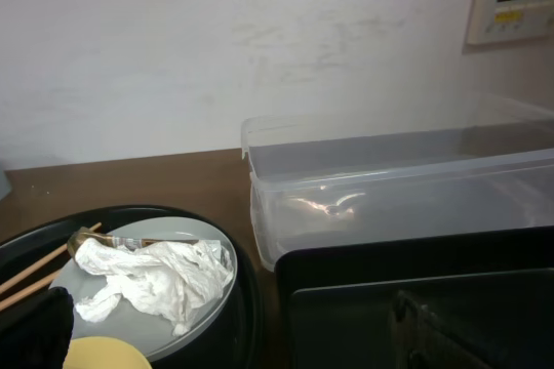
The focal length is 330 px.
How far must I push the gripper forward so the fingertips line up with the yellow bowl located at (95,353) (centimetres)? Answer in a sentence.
Ignoring sideways offset, the yellow bowl located at (95,353) is ahead of the fingertips along the approach axis by 8.6 centimetres.
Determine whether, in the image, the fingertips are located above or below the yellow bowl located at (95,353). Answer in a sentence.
In the image, the fingertips are above the yellow bowl located at (95,353).
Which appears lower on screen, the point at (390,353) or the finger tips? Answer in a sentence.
In the photo, the point at (390,353) appears lower than the finger tips.
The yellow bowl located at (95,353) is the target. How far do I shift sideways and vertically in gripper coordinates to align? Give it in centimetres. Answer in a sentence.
The in-plane displacement from the gripper axis to the yellow bowl located at (95,353) amounts to 9.2 centimetres to the left and 12.8 centimetres down.
